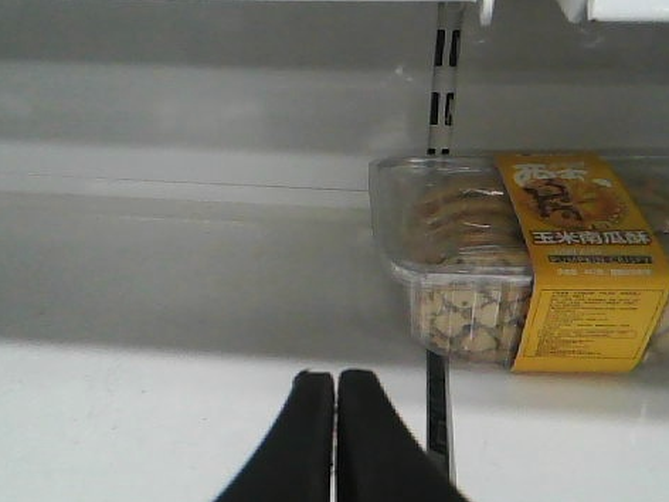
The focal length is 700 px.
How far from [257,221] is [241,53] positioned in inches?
5.58

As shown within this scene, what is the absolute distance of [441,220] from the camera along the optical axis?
1.446ft

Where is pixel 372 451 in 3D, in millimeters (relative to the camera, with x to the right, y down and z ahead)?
(5, 25, 89)

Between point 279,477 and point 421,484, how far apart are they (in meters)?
0.02

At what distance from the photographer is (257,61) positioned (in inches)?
22.32

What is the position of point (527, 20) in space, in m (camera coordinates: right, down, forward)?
(0.144, -0.171, 0.523)

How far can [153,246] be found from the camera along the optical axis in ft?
1.91

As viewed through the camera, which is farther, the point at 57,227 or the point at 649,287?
the point at 57,227

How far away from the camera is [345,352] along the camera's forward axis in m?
0.47

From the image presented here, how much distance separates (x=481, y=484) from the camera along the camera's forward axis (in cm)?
37.9

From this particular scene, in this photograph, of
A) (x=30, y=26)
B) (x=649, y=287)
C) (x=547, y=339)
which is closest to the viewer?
(x=649, y=287)

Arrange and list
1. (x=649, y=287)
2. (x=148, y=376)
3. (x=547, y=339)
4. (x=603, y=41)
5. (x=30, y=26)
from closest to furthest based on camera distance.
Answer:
(x=649, y=287) < (x=547, y=339) < (x=148, y=376) < (x=603, y=41) < (x=30, y=26)

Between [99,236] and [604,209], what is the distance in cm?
40.0

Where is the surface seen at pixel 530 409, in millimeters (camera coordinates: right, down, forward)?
(117, 94, 422)

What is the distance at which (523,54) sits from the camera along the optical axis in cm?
53.7

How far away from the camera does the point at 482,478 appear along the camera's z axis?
1.251 feet

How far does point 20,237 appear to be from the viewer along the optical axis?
60.1 centimetres

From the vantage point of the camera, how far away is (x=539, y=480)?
14.97 inches

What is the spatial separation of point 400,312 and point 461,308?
9.5 cm

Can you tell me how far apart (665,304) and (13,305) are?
0.44 metres

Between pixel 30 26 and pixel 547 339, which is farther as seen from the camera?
pixel 30 26

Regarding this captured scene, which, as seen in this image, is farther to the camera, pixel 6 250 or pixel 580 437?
pixel 6 250

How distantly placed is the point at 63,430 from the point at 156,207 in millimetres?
262
